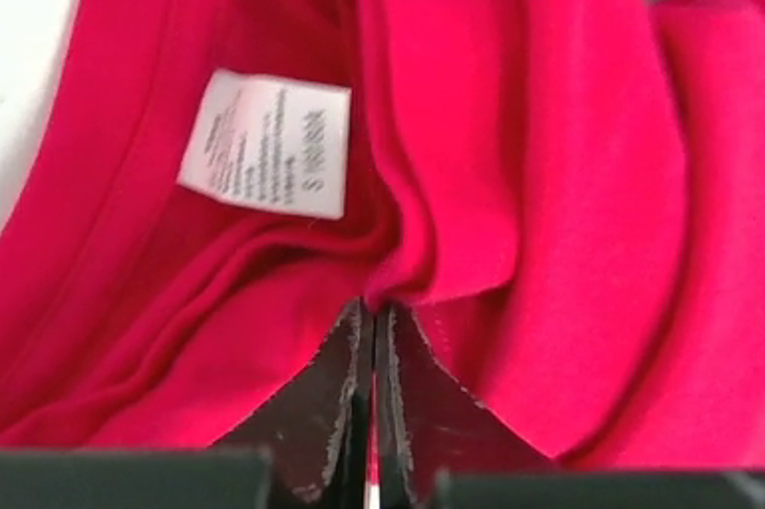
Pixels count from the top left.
**With respect to the image's vertical axis, is the red fabric at (420, 261) displaced down or up from the white label?**
down

**With an aperture of 4 centimeters, is the gripper too narrow for the white label? (Y/N)**
N

**In terms of the image's left and right, which way does the red fabric at (420, 261) go to reach the white label?**
left

